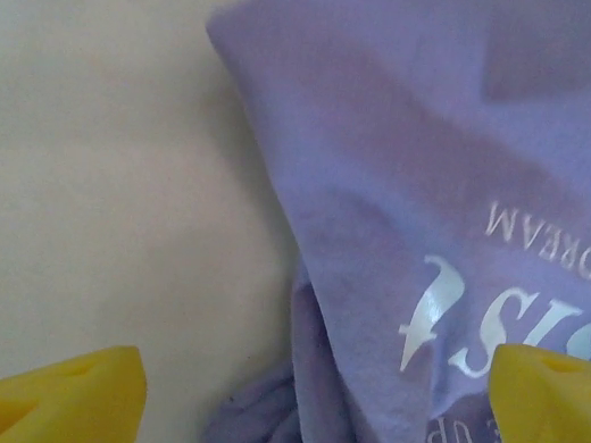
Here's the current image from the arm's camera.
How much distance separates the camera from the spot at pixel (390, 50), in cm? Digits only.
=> 12.9
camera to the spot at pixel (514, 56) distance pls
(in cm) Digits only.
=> 12.4
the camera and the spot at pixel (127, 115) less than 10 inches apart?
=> yes
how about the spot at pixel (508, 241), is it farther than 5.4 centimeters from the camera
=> yes
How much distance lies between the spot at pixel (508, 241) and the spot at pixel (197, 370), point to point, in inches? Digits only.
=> 4.3
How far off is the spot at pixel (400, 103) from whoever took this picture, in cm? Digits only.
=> 12.7
